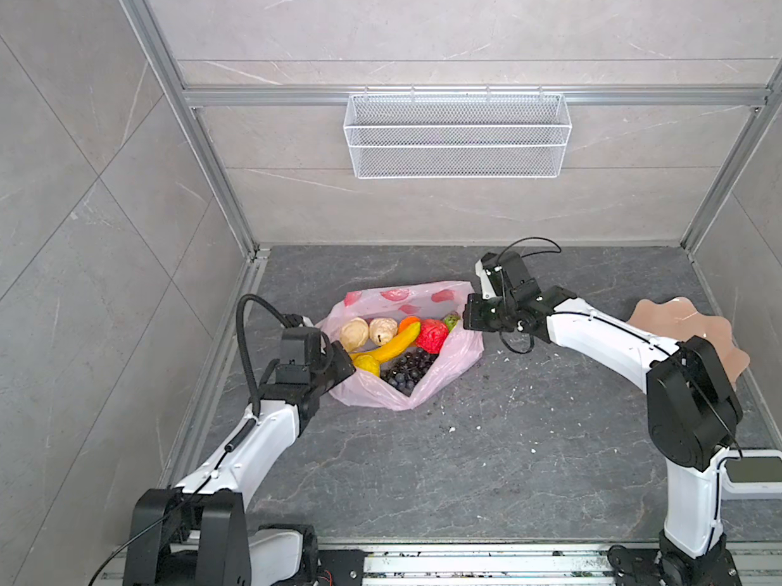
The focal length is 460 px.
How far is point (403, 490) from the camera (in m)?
0.840
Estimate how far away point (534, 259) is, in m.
1.207
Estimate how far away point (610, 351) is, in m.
0.590
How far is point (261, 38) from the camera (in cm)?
86.6
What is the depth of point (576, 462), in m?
0.870
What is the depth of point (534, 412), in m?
0.937
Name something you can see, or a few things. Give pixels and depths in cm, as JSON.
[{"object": "white wire mesh basket", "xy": [409, 145], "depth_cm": 95.2}]
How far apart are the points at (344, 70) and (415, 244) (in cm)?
46.4
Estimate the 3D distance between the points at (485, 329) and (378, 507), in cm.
37.1
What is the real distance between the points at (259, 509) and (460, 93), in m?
0.860
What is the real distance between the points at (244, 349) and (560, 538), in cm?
60.4
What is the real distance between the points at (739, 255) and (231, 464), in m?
1.138
